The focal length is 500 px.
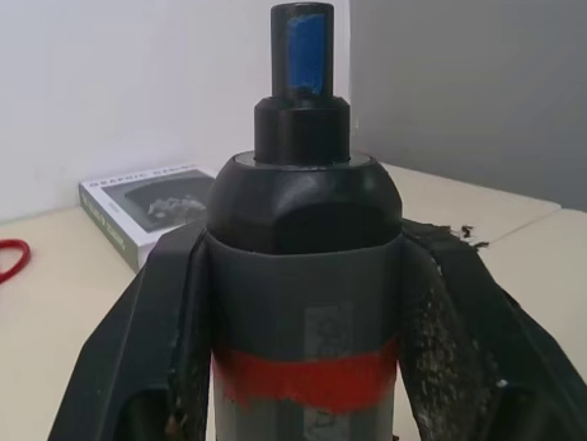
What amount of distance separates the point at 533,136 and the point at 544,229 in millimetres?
204

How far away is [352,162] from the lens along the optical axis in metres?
0.084

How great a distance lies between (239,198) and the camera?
0.078 meters

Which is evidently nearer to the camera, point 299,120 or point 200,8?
point 299,120

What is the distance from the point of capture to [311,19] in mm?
75

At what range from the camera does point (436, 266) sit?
75 mm

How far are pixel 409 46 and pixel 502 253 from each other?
1.309ft

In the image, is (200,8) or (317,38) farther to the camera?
(200,8)

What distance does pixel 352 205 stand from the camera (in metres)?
0.077

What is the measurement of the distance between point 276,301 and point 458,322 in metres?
0.026

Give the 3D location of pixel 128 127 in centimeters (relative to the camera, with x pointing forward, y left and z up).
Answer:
(61.5, 20.5, 11.6)

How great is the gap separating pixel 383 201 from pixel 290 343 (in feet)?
0.086

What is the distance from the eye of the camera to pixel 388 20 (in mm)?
745

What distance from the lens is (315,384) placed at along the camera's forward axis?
0.081 m

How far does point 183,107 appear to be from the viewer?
0.656 metres

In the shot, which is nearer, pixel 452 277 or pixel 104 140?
pixel 452 277

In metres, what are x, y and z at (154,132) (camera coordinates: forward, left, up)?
(0.639, 0.180, 0.113)

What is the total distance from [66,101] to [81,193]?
11.0cm

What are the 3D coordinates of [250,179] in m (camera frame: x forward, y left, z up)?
(0.078, 0.007, 0.006)

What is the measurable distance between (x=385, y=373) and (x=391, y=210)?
2.8 centimetres

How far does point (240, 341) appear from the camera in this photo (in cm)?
8.2
